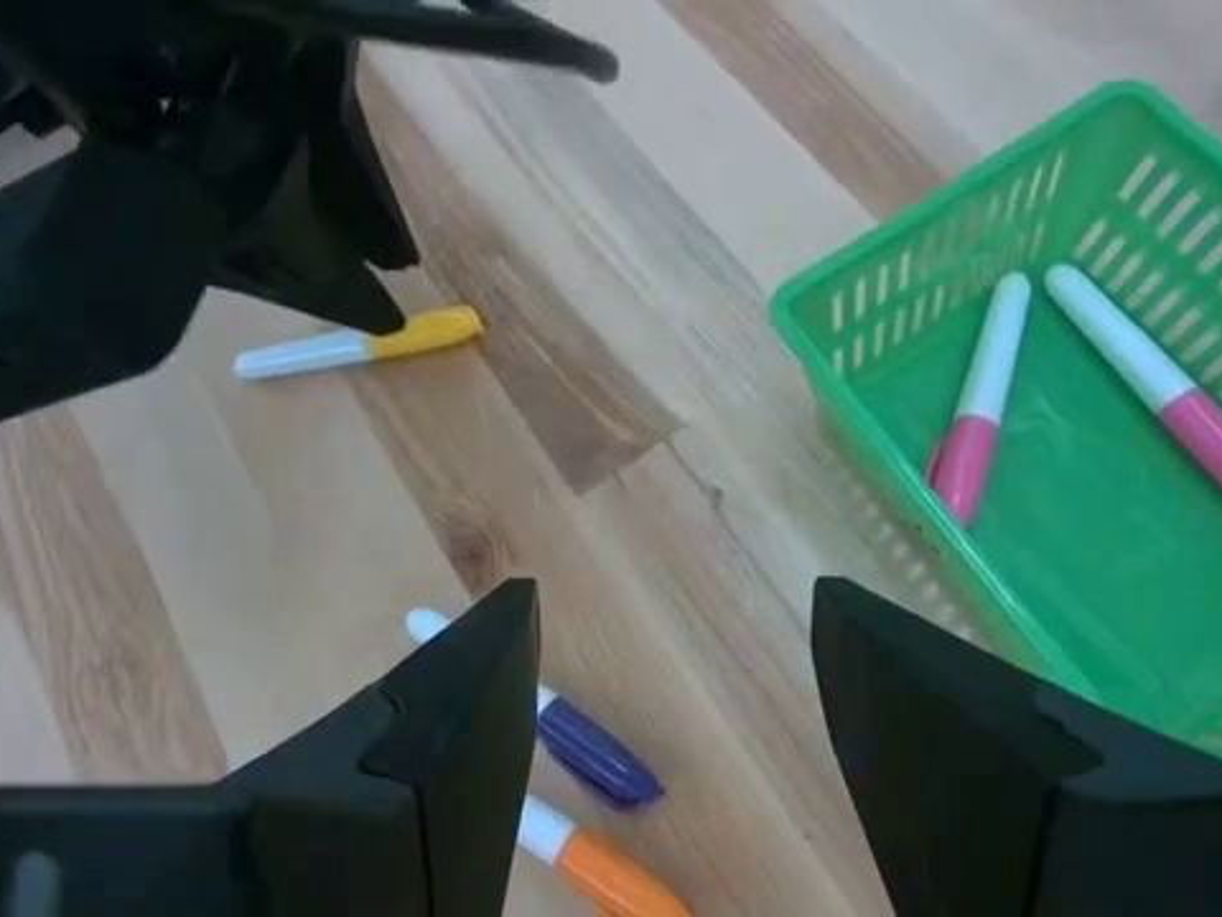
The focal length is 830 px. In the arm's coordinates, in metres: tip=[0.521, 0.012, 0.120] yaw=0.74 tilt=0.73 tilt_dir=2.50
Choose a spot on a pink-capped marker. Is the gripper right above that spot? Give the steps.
Pink-capped marker: at (1213, 436)
Spot straight below the gripper: (713, 688)
Offset right in the image ≈ 0.135 m
Offset up in the image ≈ 0.060 m
Image right, in the arm's axes = (cos(yaw), sin(yaw)) = (cos(0.74), sin(0.74)) = (0.738, 0.674)
Image up, in the arm's axes = (-sin(yaw), cos(yaw)) = (-0.674, 0.738)
Move = offset right * image right + offset up * image up = 0.135 * (0.738, 0.674) + 0.060 * (-0.674, 0.738) = (0.059, 0.135) m
New position = tip + move = (0.521, 0.012) + (0.059, 0.135) = (0.580, 0.147) m
Distance to move = sqrt(0.059^2 + 0.135^2) = 0.147 m
Lined up (within 0.02 m)? 0.147 >= 0.02, so no
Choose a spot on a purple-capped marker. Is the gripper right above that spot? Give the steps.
Purple-capped marker: at (584, 747)
Spot straight below the gripper: (713, 688)
Offset right in the image ≈ -0.035 m
Offset up in the image ≈ -0.016 m
Image right, in the arm's axes = (cos(yaw), sin(yaw)) = (cos(0.74), sin(0.74)) = (0.738, 0.674)
Image up, in the arm's axes = (-sin(yaw), cos(yaw)) = (-0.674, 0.738)
Move = offset right * image right + offset up * image up = -0.035 * (0.738, 0.674) + (-0.016) * (-0.674, 0.738) = (-0.015, -0.035) m
New position = tip + move = (0.521, 0.012) + (-0.015, -0.035) = (0.506, -0.023) m
Distance to move = sqrt((-0.015)^2 + (-0.035)^2) = 0.038 m
Lined up (within 0.02 m)? 0.038 >= 0.02, so no
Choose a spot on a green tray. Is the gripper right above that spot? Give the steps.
Green tray: at (1213, 620)
Spot straight below the gripper: (713, 688)
Offset right in the image ≈ 0.130 m
Offset up in the image ≈ 0.014 m
Image right, in the arm's axes = (cos(yaw), sin(yaw)) = (cos(0.74), sin(0.74)) = (0.738, 0.674)
Image up, in the arm's axes = (-sin(yaw), cos(yaw)) = (-0.674, 0.738)
Move = offset right * image right + offset up * image up = 0.130 * (0.738, 0.674) + 0.014 * (-0.674, 0.738) = (0.087, 0.098) m
New position = tip + move = (0.521, 0.012) + (0.087, 0.098) = (0.608, 0.110) m
Distance to move = sqrt(0.087^2 + 0.098^2) = 0.131 m
Lined up (within 0.02 m)? 0.131 >= 0.02, so no
